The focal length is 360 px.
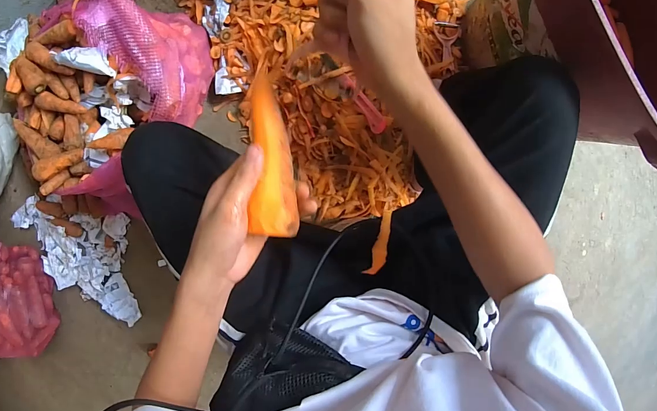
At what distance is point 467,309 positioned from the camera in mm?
377

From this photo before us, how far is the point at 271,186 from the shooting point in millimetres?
291

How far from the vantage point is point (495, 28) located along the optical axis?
0.514 meters

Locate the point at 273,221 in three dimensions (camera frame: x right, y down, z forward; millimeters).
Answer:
(-45, 13, 291)

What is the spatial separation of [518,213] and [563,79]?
0.588 ft

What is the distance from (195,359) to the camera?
1.026 feet

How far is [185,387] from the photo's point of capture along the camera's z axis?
313 millimetres

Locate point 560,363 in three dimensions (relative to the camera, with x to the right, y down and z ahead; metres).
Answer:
(0.184, 0.117, 0.211)

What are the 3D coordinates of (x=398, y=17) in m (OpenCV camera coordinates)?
(0.053, -0.125, 0.218)

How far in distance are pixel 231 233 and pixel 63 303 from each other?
102.7 cm

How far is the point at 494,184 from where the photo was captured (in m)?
0.263

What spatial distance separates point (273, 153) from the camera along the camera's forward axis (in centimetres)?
29.7

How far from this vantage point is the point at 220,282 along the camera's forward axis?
296 millimetres

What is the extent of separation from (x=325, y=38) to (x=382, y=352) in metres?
0.301

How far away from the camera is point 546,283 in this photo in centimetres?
26.0

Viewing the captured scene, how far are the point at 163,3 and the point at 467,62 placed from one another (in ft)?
2.466
